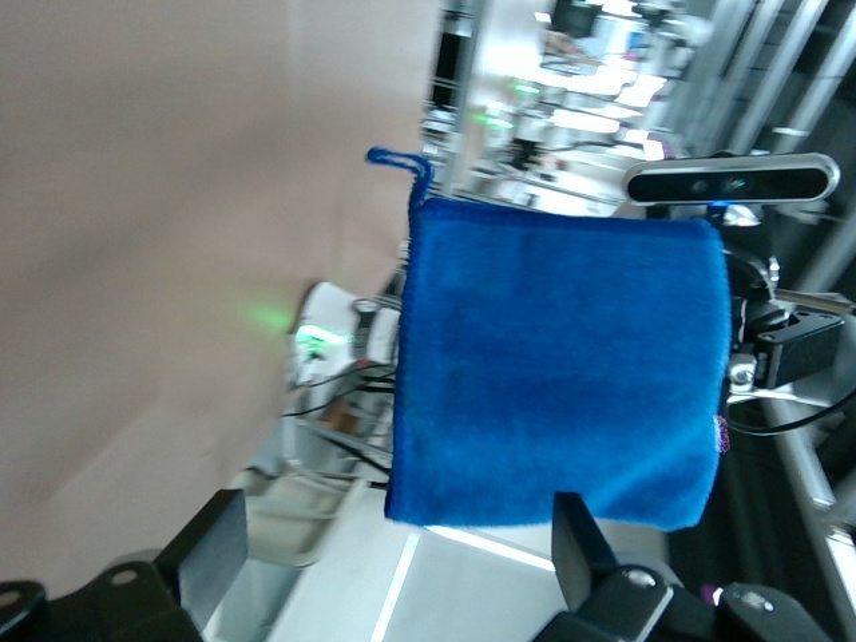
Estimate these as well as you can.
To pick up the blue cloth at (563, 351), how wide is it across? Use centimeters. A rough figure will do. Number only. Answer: 13
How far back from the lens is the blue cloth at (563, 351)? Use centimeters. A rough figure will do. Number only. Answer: 20
